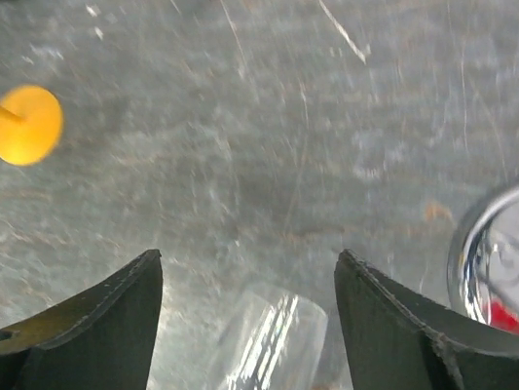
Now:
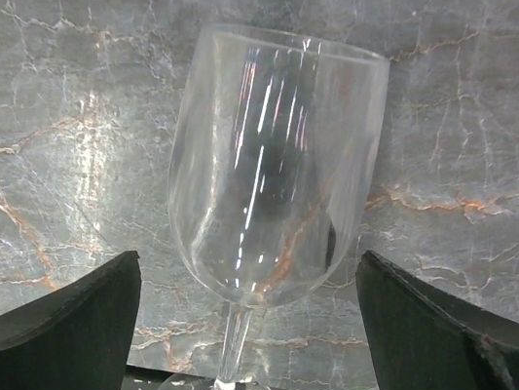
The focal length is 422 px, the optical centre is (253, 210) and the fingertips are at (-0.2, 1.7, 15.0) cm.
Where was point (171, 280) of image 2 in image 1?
out of view
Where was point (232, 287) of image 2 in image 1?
out of view
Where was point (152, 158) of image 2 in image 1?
[196, 337]
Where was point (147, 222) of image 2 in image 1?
[184, 375]
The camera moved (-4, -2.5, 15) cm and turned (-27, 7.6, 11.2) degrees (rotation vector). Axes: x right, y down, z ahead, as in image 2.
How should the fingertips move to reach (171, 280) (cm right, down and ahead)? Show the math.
In image 1: out of view, so can't triangulate
Depth ≈ 20.5 cm
Right of the camera = (x - centre x) · depth / focal length = (171 - 253) · 20.5 / 422 = -4.0 cm
Down from the camera = (y - centre y) · depth / focal length = (280 - 210) · 20.5 / 422 = 3.4 cm
From the fingertips = (right, down, depth) - fingertips = (-4.0, 3.4, 20.5) - (-0.2, 1.7, 15.0) = (-3.8, 1.7, 5.5) cm
Between the fingers? no
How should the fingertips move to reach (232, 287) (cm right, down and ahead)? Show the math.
In image 1: out of view, so can't triangulate
Depth ≈ 20.0 cm
Right of the camera = (x - centre x) · depth / focal length = (232 - 253) · 20.0 / 422 = -1.0 cm
Down from the camera = (y - centre y) · depth / focal length = (287 - 210) · 20.0 / 422 = 3.6 cm
From the fingertips = (right, down, depth) - fingertips = (-1.0, 3.6, 20.0) - (-0.2, 1.7, 15.0) = (-0.8, 1.9, 5.0) cm
Between the fingers? no
